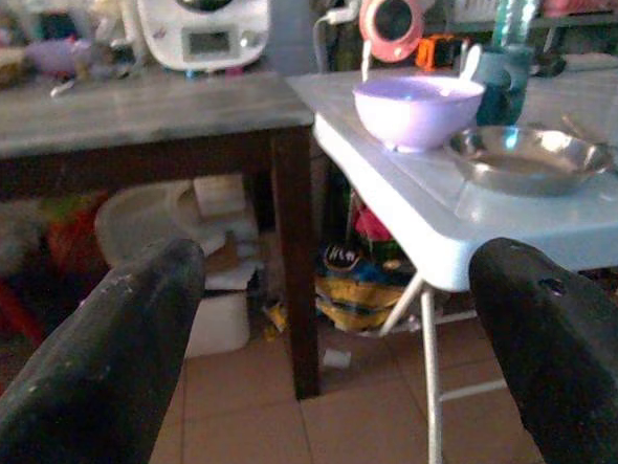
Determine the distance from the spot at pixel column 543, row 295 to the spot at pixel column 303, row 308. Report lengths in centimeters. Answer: 82.9 cm.
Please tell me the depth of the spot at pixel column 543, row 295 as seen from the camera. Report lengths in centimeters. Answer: 7.3 cm.
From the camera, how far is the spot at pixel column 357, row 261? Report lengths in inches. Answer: 43.2 in.
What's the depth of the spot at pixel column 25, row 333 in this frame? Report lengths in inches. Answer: 41.4 in.
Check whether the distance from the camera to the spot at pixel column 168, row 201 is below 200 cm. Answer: Yes.
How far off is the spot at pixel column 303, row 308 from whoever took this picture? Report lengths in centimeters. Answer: 88.6 cm.
